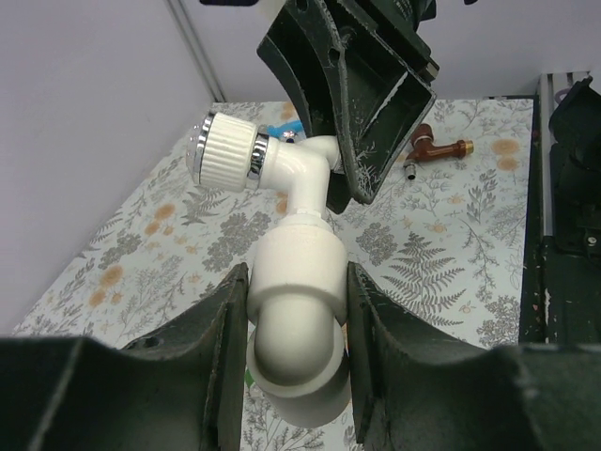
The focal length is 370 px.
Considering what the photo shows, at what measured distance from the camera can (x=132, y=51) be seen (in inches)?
28.67

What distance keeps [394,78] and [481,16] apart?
558mm

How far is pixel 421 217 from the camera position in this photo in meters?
0.52

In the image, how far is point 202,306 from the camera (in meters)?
0.10

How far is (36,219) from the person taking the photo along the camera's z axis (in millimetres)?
603

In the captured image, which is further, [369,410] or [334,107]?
[334,107]

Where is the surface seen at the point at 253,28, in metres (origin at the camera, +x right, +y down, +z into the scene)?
(-0.115, -0.429, 0.792)

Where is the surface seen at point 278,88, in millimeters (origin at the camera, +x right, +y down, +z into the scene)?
(-67, -332, 885)

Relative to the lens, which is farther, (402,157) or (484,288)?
(402,157)

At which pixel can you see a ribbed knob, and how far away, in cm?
(227, 151), 16.7 cm

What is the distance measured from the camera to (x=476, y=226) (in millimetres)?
490

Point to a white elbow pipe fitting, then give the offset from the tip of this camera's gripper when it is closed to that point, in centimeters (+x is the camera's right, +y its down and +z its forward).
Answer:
(296, 324), offset (-0.1, 1.1, -3.5)

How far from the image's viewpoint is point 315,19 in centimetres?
19.4

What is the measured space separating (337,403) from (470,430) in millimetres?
91

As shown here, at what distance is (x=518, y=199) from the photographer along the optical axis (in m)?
0.50

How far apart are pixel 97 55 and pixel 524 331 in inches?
31.33

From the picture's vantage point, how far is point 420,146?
1.919ft

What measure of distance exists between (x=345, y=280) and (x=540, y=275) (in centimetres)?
39.8

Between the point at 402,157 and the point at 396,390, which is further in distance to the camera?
the point at 402,157
